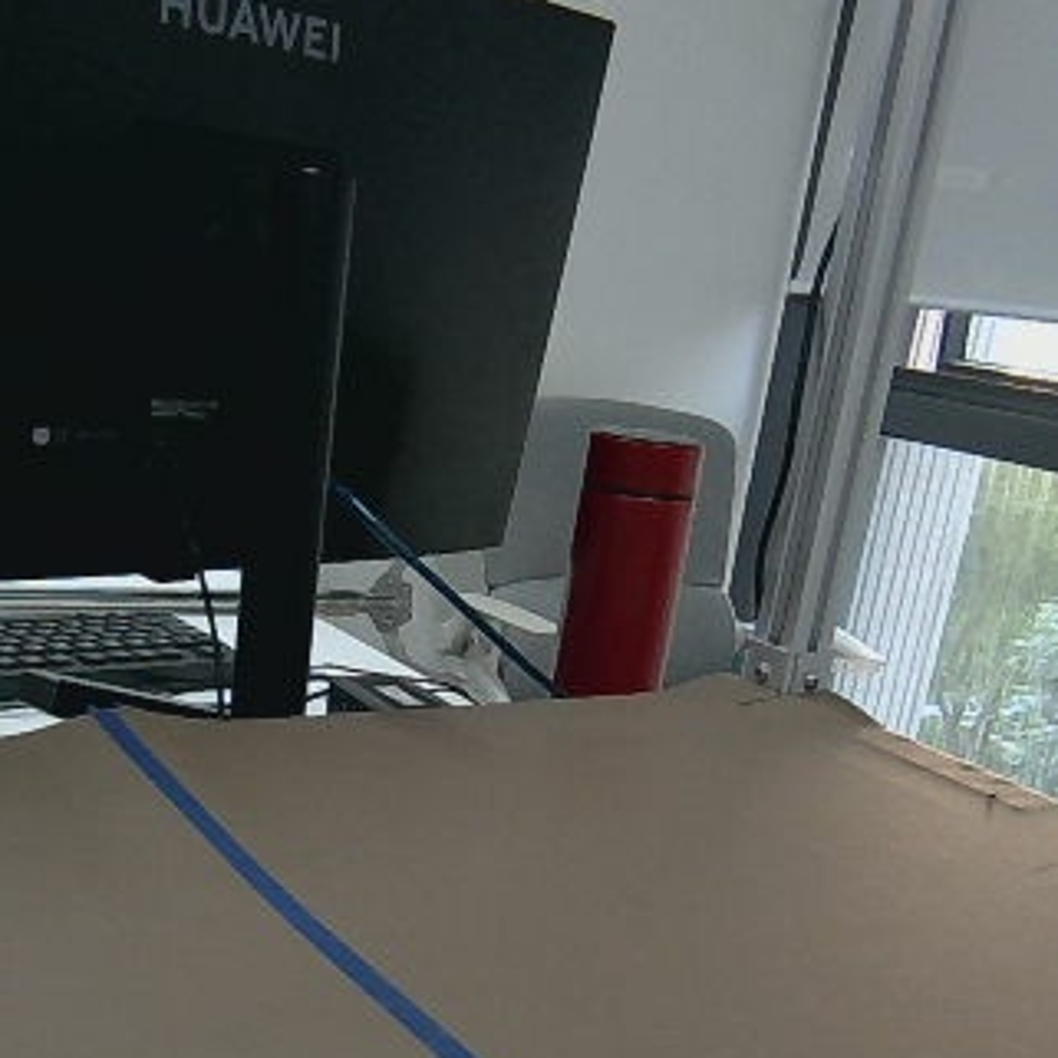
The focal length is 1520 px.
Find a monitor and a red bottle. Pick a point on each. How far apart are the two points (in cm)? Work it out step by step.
Monitor: at (100, 304), depth ≈ 70.5 cm
Red bottle: at (627, 561), depth ≈ 82.0 cm
Gap in the image plane ≈ 28.5 cm
Depth gap = 82.0 - 70.5 = 11.5 cm
Straight-line distance = sqrt(gap in the image plane^2 + depth gap^2) = sqrt(28.5^2 + 11.5^2) = 30.7 cm
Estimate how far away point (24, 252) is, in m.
0.67
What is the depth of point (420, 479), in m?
0.89
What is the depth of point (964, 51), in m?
0.71
